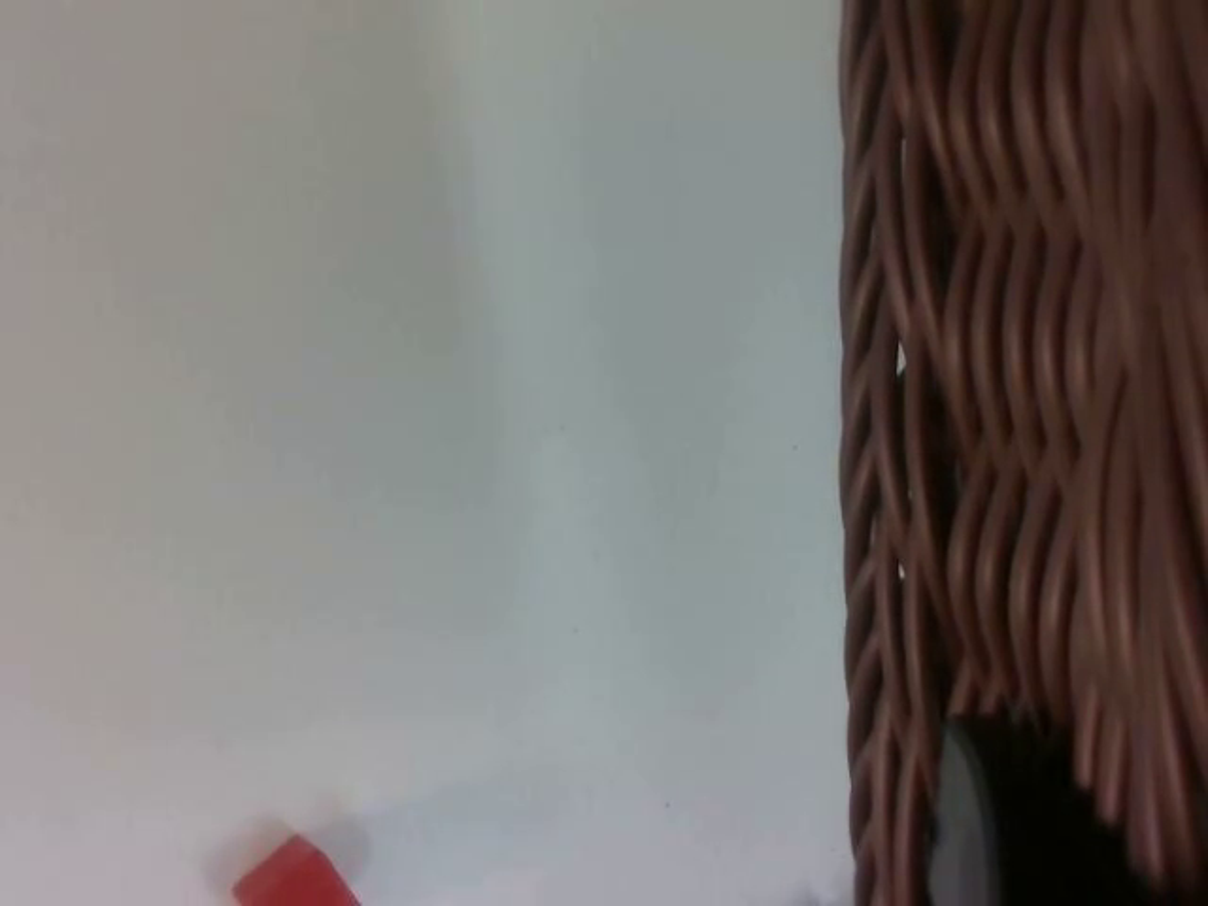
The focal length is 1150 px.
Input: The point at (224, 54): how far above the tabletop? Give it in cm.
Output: about 0.0cm
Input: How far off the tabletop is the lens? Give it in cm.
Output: about 42.1cm
